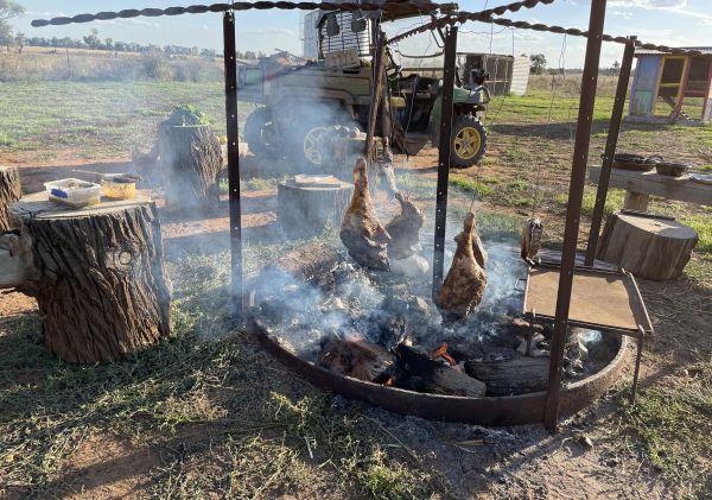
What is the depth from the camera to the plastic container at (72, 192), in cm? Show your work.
Opposite edges: (44, 185), (101, 196)
True span across the line of sight ~ 40.2 cm
Span in pixels = sqrt((101 - 44)**2 + (196 - 185)**2) = 58 px
Focal length ~ 510 px
Depth = focal length * true span / span in pixels = 510 * 40.2 / 58 = 353.5 cm
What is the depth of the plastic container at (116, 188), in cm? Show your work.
Opposite edges: (101, 186), (136, 186)
True span across the line of sight ~ 26.0 cm
Span in pixels = 136 - 101 = 35 px
Depth = focal length * true span / span in pixels = 510 * 26.0 / 35 = 378.9 cm
